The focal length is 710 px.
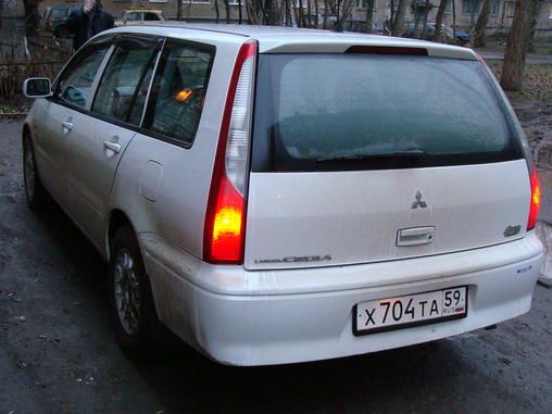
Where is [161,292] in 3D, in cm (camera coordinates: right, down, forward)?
(-51, 38, 315)

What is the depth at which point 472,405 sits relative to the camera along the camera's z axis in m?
3.37

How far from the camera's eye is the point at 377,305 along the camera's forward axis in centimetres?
299

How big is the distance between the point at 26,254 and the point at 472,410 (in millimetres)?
3309

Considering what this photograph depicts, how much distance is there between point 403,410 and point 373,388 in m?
0.23

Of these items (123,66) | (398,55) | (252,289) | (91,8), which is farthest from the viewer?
(91,8)

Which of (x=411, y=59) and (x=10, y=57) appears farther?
(x=10, y=57)

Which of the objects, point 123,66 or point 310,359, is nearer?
point 310,359

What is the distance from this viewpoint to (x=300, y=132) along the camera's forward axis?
292cm

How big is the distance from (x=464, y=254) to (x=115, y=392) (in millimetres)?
1730

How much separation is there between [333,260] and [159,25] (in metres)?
1.98

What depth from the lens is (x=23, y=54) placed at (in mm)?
12364

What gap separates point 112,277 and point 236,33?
58.1 inches

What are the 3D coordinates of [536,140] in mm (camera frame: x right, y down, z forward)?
(4105, -1048, 11276)

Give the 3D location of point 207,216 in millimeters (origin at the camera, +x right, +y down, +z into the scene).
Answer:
(-274, 39, 2817)

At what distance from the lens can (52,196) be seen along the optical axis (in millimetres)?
5359

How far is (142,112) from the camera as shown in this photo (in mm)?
3666

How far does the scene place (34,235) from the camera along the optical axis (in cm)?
557

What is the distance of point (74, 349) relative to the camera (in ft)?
12.3

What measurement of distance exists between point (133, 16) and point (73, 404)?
3811 centimetres

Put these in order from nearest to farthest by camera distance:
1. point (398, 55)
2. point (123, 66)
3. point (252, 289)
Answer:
point (252, 289), point (398, 55), point (123, 66)

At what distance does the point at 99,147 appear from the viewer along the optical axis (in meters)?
4.04
